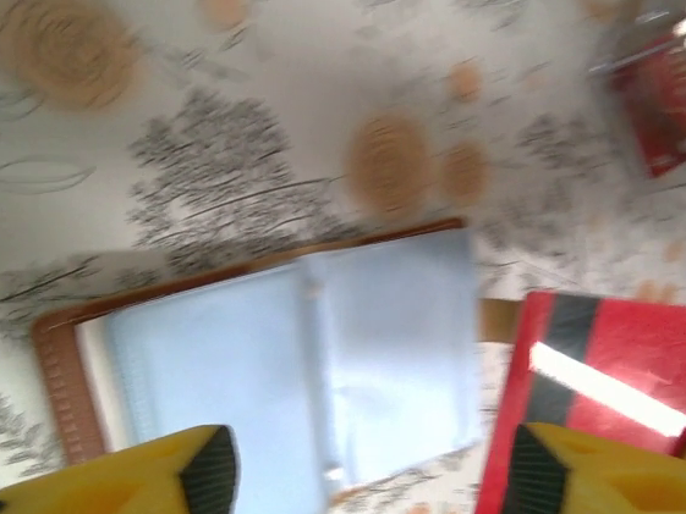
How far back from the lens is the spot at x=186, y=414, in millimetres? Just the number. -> 143
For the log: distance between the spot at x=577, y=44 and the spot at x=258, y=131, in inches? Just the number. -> 7.4
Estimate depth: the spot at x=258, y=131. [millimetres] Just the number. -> 150
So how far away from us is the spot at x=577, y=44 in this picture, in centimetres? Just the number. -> 24.1
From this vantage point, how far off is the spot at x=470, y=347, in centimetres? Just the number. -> 20.5
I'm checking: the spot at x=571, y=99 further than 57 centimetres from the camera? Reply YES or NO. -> NO
